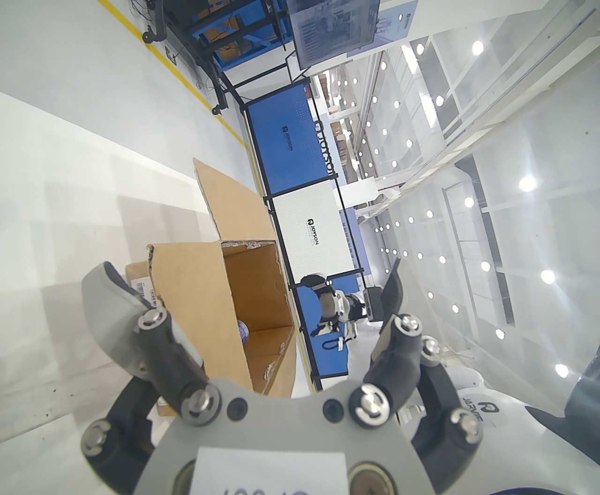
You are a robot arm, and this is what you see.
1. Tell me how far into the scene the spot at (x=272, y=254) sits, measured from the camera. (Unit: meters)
~0.59 meters.
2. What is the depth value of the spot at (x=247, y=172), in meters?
~3.10 meters.
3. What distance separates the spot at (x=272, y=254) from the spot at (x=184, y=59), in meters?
~2.61 meters.
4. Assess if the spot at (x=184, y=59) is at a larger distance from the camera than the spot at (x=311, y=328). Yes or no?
No.
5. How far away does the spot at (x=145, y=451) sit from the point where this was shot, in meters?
~0.07 meters.
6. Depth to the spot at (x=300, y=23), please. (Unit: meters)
~1.83 meters.
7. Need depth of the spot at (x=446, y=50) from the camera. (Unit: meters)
~3.36 meters.
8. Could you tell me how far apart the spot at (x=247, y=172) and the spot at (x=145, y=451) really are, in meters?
~3.28 meters.
